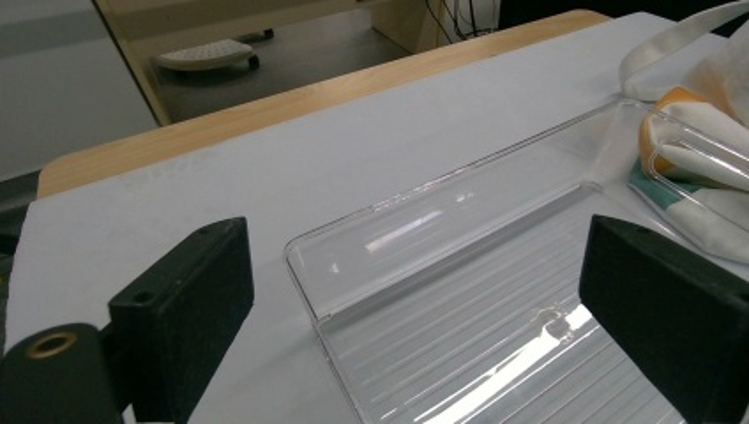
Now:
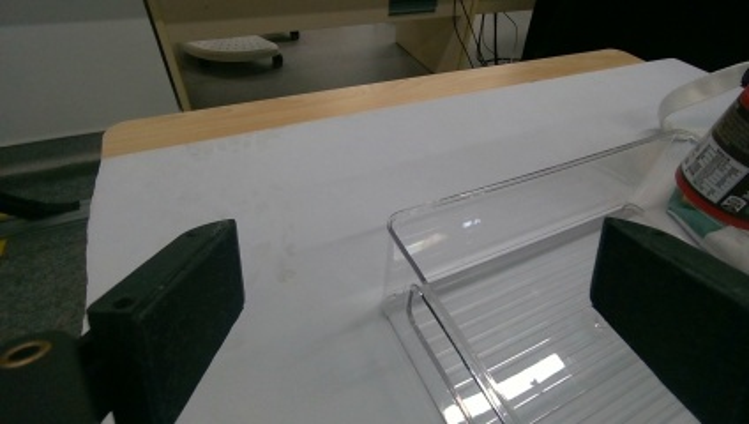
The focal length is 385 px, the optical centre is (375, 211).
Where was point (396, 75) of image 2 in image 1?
[375, 61]
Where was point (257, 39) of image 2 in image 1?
[229, 43]
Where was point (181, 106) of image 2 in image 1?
[159, 123]
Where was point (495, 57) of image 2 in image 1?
[474, 29]
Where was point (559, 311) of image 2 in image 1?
[506, 313]
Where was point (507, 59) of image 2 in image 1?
[488, 29]
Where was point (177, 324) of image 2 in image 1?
on the gripper
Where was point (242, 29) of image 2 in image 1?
[209, 35]
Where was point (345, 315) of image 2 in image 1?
[275, 344]
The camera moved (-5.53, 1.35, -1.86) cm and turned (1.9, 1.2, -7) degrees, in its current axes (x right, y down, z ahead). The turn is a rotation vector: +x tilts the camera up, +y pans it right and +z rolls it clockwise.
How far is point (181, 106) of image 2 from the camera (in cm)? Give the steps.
In image 1: (159, 123)
Lens distortion: small
Corrected for the turn = (159, 123) rotated by (-1.9, -1.2, 7) degrees = (162, 109)
Parallax in x = 162 − 181 = -19 px
Pixels from centre = 162 − 375 = -213 px
Depth = (focal length × move right − pixels from centre × move ahead) ÷ parallax = (385 × (-5.53) − (-213) × (-1.86)) ÷ (-19) = (-2129.05 − 396.18) ÷ (-19) = -2525.23 ÷ (-19) = 132.9 cm
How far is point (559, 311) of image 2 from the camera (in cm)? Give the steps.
In image 1: (506, 313)
Lens distortion: small
Corrected for the turn = (506, 313) rotated by (-1.9, -1.2, 7) degrees = (484, 341)
Parallax in x = 484 − 559 = -75 px
Pixels from centre = 484 − 375 = 109 px
Depth = (focal length × move right − pixels from centre × move ahead) ÷ parallax = (385 × (-5.53) − 109 × (-1.86)) ÷ (-75) = (-2129.05 − (-202.74)) ÷ (-75) = -1926.31 ÷ (-75) = 25.7 cm
